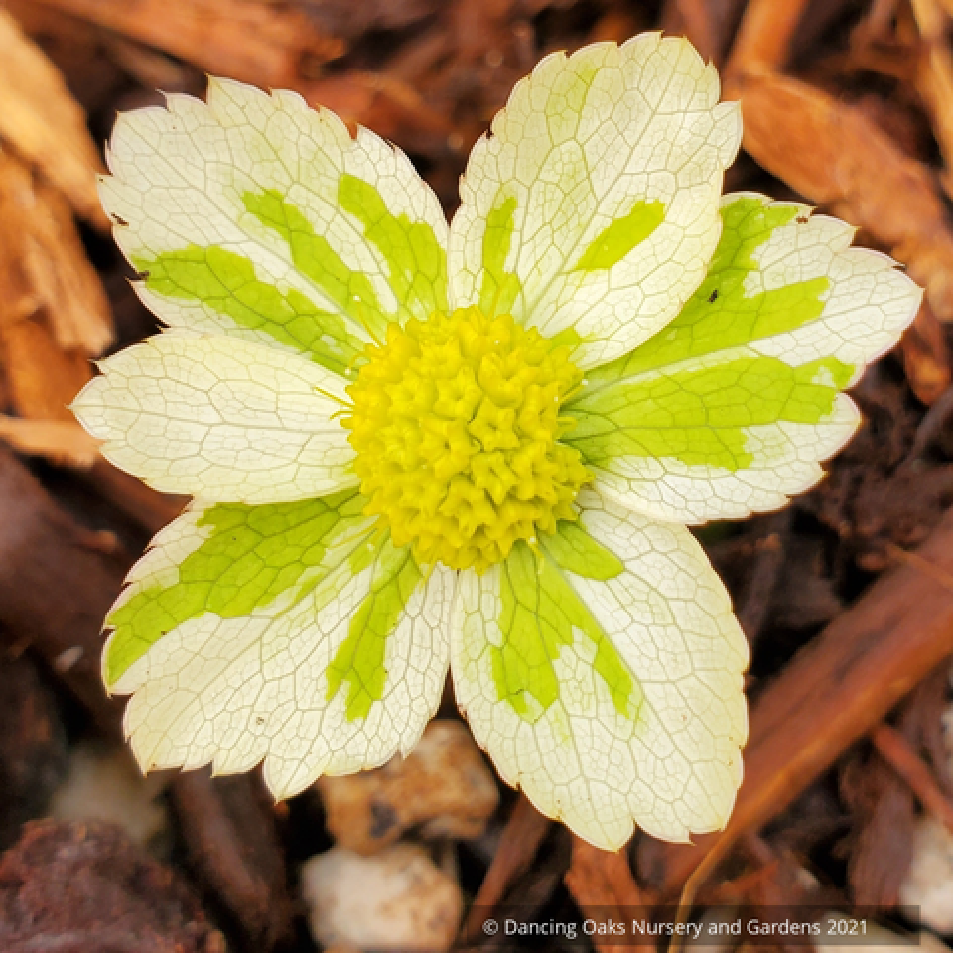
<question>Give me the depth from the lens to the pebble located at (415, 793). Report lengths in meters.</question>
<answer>Roughly 0.072 meters.</answer>
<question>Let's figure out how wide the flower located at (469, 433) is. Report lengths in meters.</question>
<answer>Best guess: 0.038 meters.</answer>
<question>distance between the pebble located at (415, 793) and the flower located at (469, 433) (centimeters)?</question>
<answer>That's roughly 2.1 centimeters.</answer>
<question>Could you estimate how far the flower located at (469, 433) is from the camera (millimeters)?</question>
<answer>62 millimeters or so.</answer>
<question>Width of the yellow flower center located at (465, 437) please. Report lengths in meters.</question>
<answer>The yellow flower center located at (465, 437): about 0.011 meters.</answer>
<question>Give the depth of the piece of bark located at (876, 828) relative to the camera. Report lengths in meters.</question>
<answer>Somewhere near 0.071 meters.</answer>
